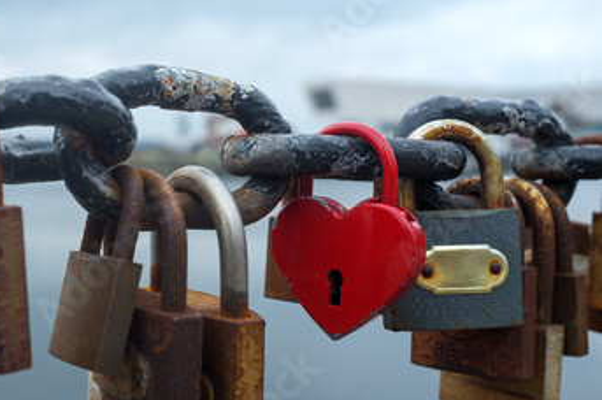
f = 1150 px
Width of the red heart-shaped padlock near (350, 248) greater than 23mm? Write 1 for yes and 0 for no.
1
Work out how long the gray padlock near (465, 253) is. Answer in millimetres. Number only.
63
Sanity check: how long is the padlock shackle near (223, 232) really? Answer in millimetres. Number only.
44
